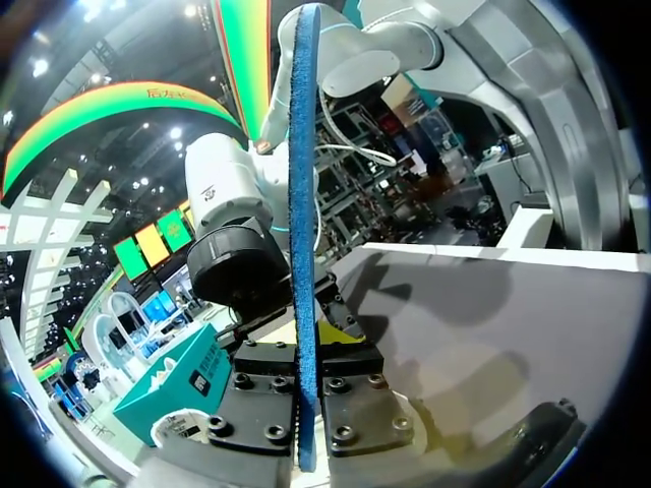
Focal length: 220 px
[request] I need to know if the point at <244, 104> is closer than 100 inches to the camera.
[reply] no
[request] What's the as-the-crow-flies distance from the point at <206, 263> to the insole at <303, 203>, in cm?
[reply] About 9.8 centimeters, straight-line.
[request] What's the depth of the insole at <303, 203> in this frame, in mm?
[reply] The camera is 66 millimeters from the insole at <303, 203>.
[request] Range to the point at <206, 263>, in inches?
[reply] I'd say 5.1 inches.
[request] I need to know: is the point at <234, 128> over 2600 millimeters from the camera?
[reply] yes
